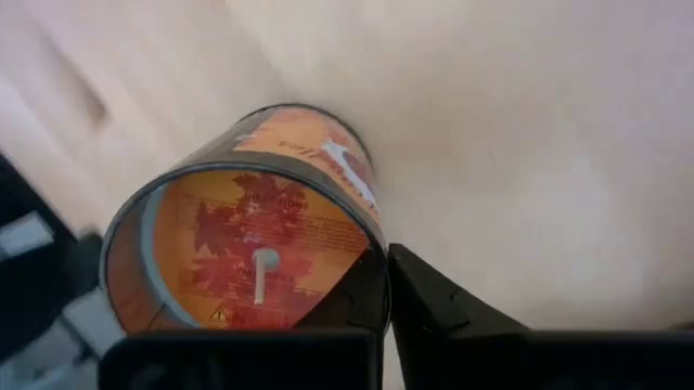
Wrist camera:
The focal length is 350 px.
**Question:** Looking at this photo, what's the depth of the orange candle jar at (252,251)?
(A) 25 centimetres
(B) 12 centimetres
**Answer:** (B) 12 centimetres

**Question:** Identify the one closer to the camera: point (248,192) or point (472,78).
(A) point (248,192)
(B) point (472,78)
**Answer:** (A) point (248,192)

**Question:** For this image, determine the depth of point (484,198).
(A) 29 centimetres
(B) 16 centimetres
(C) 9 centimetres
(D) 5 centimetres
**Answer:** (B) 16 centimetres

